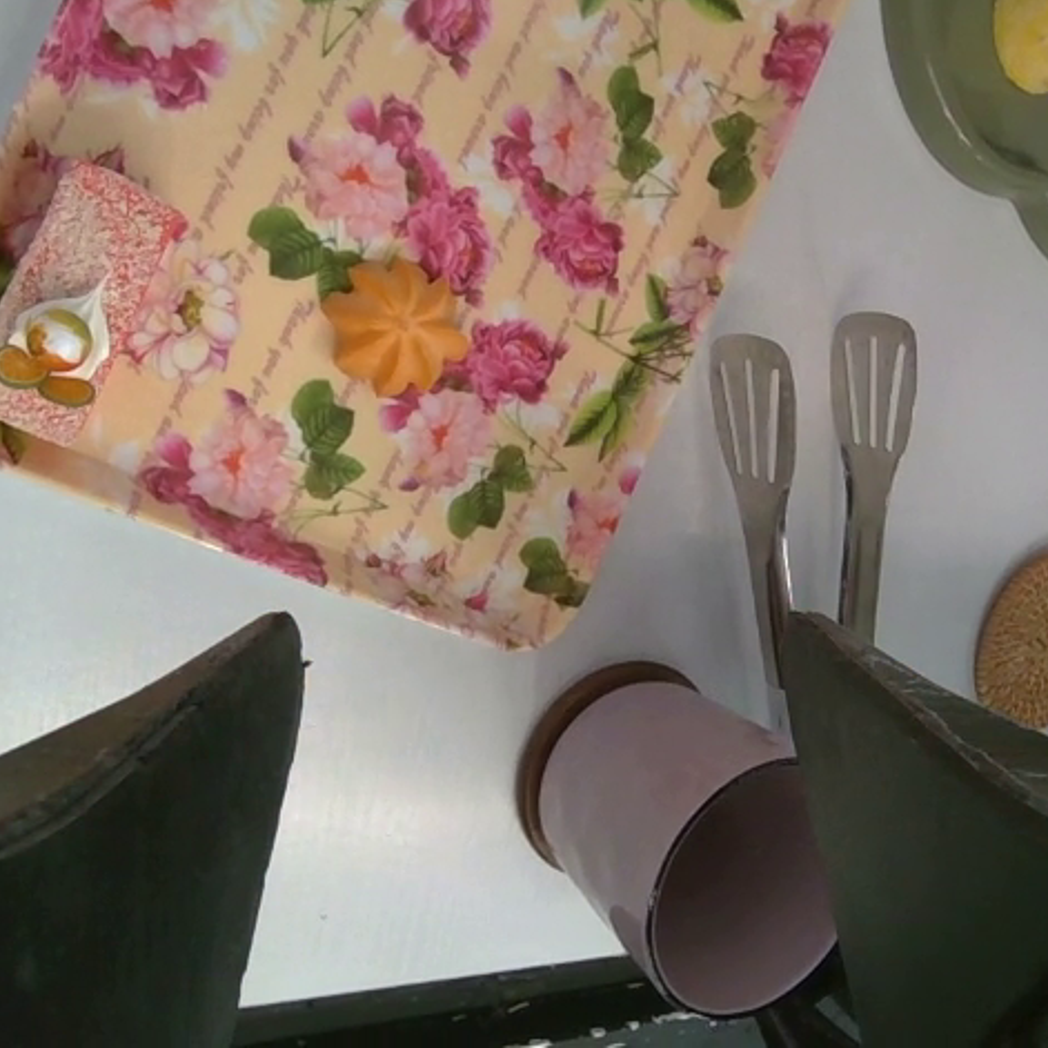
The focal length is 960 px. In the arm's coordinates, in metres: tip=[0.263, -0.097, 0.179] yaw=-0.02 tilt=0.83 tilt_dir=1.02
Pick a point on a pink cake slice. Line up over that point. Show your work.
Pink cake slice: at (112, 225)
Going straight down, the gripper lands at: (282, 486)
Offset right in the picture ~ -0.044 m
Offset up in the picture ~ 0.072 m
Picture right, in the arm's axes = (cos(yaw), sin(yaw)) = (cos(-0.02), sin(-0.02)) = (1.000, -0.020)
Picture up, in the arm's axes = (-sin(yaw), cos(yaw)) = (0.020, 1.000)
Move = offset right * picture right + offset up * picture up = -0.044 * (1.000, -0.020) + 0.072 * (0.020, 1.000) = (-0.043, 0.073) m
Target = tip + move = (0.263, -0.097) + (-0.043, 0.073) = (0.220, -0.024) m
Distance to move = sqrt((-0.043)**2 + 0.073**2) = 0.085 m
Lined up before moving (within 0.02 m)? 0.085 >= 0.02, so no
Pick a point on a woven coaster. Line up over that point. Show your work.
Woven coaster: at (1042, 630)
Going straight down, the gripper lands at: (282, 486)
Offset right in the picture ~ 0.383 m
Offset up in the picture ~ -0.106 m
Picture right, in the arm's axes = (cos(yaw), sin(yaw)) = (cos(-0.02), sin(-0.02)) = (1.000, -0.020)
Picture up, in the arm's axes = (-sin(yaw), cos(yaw)) = (0.020, 1.000)
Move = offset right * picture right + offset up * picture up = 0.383 * (1.000, -0.020) + (-0.106) * (0.020, 1.000) = (0.381, -0.114) m
Target = tip + move = (0.263, -0.097) + (0.381, -0.114) = (0.644, -0.211) m
Distance to move = sqrt(0.381**2 + (-0.114)**2) = 0.398 m
Lined up before moving (within 0.02 m)? 0.398 >= 0.02, so no
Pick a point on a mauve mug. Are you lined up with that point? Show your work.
Mauve mug: at (661, 782)
Going straight down, the gripper lands at: (282, 486)
Offset right in the picture ~ 0.097 m
Offset up in the picture ~ -0.092 m
Picture right, in the arm's axes = (cos(yaw), sin(yaw)) = (cos(-0.02), sin(-0.02)) = (1.000, -0.020)
Picture up, in the arm's axes = (-sin(yaw), cos(yaw)) = (0.020, 1.000)
Move = offset right * picture right + offset up * picture up = 0.097 * (1.000, -0.020) + (-0.092) * (0.020, 1.000) = (0.095, -0.094) m
Target = tip + move = (0.263, -0.097) + (0.095, -0.094) = (0.358, -0.191) m
Distance to move = sqrt(0.095**2 + (-0.094)**2) = 0.134 m
Lined up (within 0.02 m)? 0.134 >= 0.02, so no
